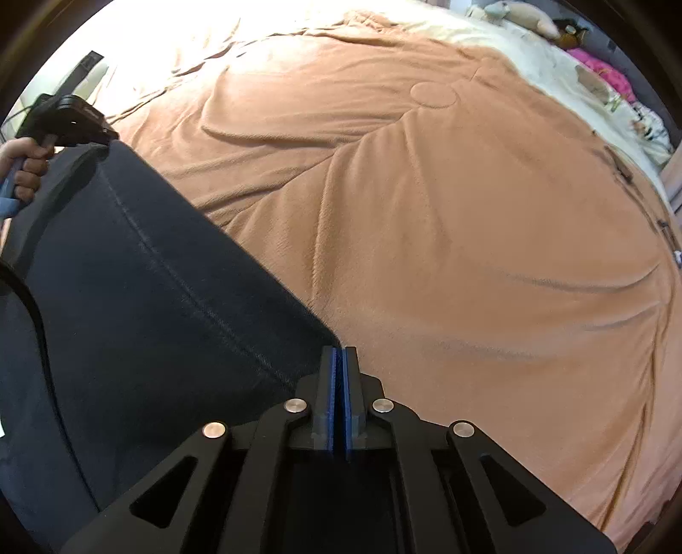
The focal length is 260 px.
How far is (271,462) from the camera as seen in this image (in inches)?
2.06

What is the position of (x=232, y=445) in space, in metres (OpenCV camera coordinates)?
(-0.030, 0.045, 0.062)

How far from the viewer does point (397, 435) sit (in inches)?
2.47

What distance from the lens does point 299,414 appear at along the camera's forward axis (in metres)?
0.073

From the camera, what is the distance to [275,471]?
0.050 meters

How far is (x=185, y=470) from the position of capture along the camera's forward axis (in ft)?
0.164

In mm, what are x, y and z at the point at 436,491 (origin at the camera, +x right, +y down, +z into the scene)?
(22, 44, 43)

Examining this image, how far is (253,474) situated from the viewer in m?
0.048

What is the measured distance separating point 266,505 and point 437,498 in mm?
36

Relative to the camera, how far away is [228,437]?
6.2 centimetres

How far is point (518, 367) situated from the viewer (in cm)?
12.4

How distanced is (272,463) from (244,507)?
15mm

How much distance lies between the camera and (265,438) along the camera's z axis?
2.40 inches

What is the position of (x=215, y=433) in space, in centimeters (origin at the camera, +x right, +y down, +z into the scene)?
(-3.4, 4.1, 6.2)
